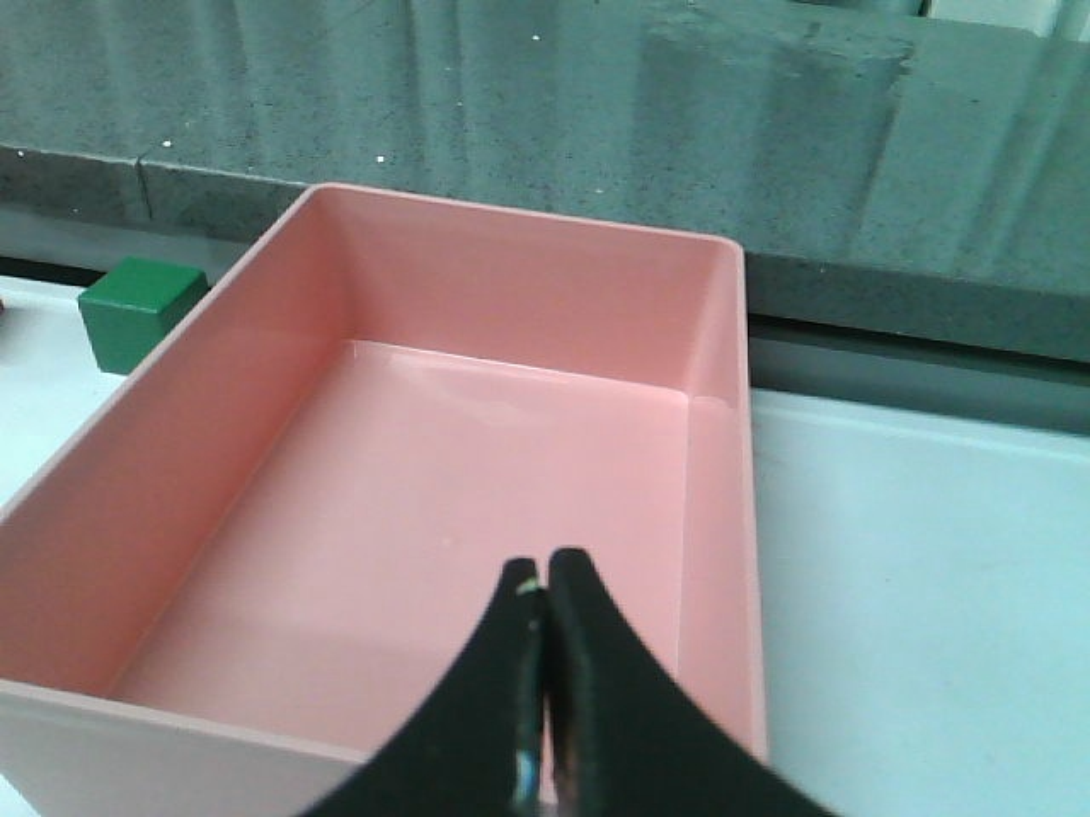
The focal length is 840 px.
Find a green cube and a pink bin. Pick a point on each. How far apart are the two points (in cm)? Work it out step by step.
Green cube: pixel (138, 302), depth ~ 46.0 cm
Pink bin: pixel (426, 390), depth ~ 48.5 cm
Offset across the image ~ 16.0 cm
Depth offset = 48.5 - 46.0 = 2.5 cm
Straight-line distance = sqrt(offset across the image**2 + depth offset**2) = sqrt(16.0**2 + 2.5**2) = 16.2 cm
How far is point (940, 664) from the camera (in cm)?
36.9
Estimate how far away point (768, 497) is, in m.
0.444
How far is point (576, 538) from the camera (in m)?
0.403
